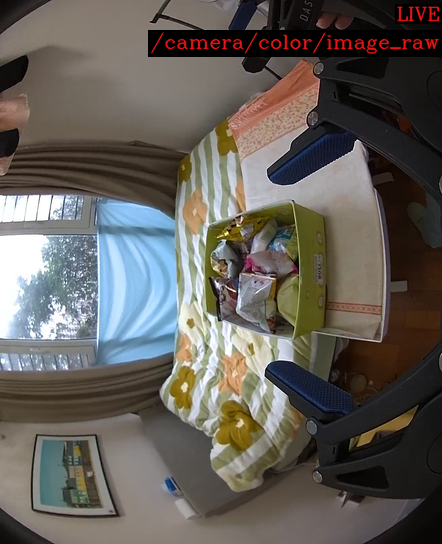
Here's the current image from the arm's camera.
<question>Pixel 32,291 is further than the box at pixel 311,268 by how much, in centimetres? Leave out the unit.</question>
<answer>88.4</answer>
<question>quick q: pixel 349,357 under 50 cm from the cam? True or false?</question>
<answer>false</answer>
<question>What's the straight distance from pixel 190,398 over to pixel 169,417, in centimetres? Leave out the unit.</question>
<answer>35.7</answer>
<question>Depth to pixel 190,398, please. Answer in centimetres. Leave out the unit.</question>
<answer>111.6</answer>
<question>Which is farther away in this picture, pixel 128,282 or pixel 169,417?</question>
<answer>pixel 128,282</answer>
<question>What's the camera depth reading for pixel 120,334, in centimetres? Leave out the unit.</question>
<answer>155.8</answer>
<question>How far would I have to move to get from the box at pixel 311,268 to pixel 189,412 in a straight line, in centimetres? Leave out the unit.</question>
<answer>116.2</answer>
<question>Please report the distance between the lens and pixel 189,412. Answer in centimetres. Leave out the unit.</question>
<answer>106.8</answer>
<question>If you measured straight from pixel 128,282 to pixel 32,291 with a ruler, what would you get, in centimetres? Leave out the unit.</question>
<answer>84.5</answer>
